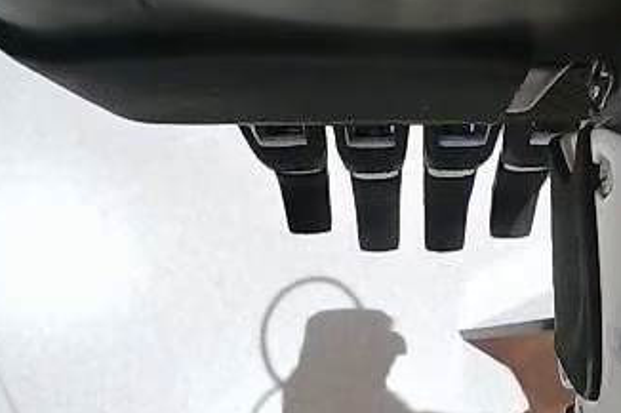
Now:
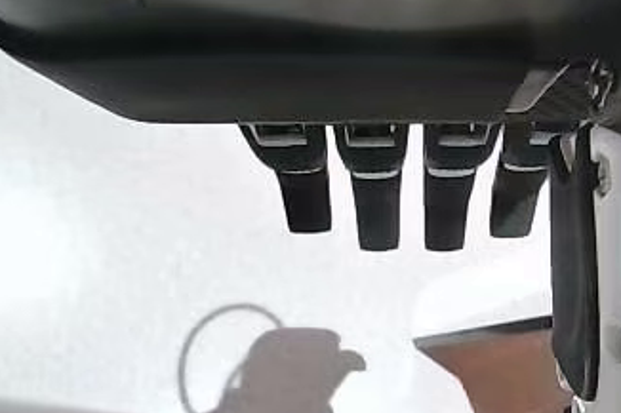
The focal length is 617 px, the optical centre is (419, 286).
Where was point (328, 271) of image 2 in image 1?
[370, 268]
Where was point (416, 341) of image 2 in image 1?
[462, 333]
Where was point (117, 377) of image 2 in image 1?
[173, 389]
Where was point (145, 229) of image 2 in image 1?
[188, 240]
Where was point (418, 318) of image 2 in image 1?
[463, 310]
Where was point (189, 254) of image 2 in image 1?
[232, 261]
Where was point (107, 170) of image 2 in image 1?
[147, 184]
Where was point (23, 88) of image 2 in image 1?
[60, 110]
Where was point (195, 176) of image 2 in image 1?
[231, 182]
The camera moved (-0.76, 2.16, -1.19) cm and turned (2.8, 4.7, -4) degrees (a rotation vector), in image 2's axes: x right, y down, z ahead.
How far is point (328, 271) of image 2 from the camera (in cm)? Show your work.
Match in image 1: (370, 268)
Lens distortion: small
With the camera's turn undone = (370, 268) rotated by (-2.8, -4.7, 4) degrees = (319, 293)
Shift in y = 293 - 271 = 22 px
Pixels from centre = 293 - 286 = 7 px
Depth = (focal length * move down - pixels from centre * move ahead) / shift = (617 * 2.16 - 7 * (-1.19)) / 22 = (1332.72 - (-8.33)) / 22 = 1341.05 / 22 = 61.0 cm
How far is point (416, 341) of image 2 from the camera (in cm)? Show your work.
Match in image 1: (462, 333)
Lens distortion: small
With the camera's turn undone = (462, 333) rotated by (-2.8, -4.7, 4) degrees = (407, 364)
Shift in y = 364 - 341 = 23 px
Pixels from centre = 364 - 286 = 78 px
Depth = (focal length * move down - pixels from centre * move ahead) / shift = (617 * 2.16 - 78 * (-1.19)) / 23 = (1332.72 - (-92.82)) / 23 = 1425.54 / 23 = 62.0 cm
